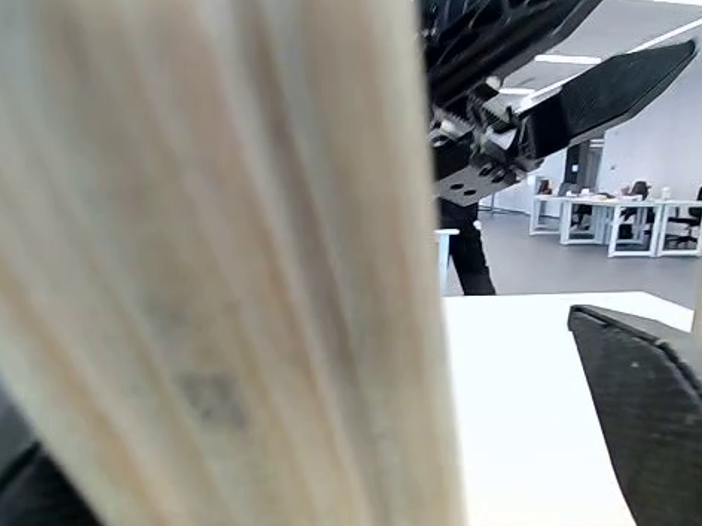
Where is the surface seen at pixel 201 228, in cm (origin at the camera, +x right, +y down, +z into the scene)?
(-1.5, -0.3, 4.8)

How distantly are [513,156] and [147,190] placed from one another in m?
0.190

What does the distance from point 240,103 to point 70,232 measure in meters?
0.021

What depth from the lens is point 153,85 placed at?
0.145 ft

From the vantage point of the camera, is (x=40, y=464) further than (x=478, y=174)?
No

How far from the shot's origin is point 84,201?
0.153 ft

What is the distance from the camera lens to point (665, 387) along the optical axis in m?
0.062

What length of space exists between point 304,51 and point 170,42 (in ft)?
0.038

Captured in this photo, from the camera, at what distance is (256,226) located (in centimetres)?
4.9

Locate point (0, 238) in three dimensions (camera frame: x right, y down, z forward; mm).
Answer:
(-34, -2, 47)

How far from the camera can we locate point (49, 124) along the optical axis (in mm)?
45

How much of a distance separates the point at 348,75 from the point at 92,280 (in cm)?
3.3

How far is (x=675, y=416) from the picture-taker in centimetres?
5.9

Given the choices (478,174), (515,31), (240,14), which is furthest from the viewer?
(478,174)

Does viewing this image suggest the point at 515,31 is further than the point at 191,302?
Yes

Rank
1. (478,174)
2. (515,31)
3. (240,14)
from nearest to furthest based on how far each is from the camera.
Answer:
(240,14), (515,31), (478,174)

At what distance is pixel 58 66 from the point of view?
0.043m

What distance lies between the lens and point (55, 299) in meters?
0.050

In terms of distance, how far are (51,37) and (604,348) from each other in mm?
91

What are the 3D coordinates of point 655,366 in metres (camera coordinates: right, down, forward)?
(0.047, 0.016, 0.065)

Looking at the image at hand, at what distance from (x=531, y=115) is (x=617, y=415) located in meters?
0.169

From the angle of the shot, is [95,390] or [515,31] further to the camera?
[515,31]

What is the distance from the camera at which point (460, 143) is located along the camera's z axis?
0.190 m
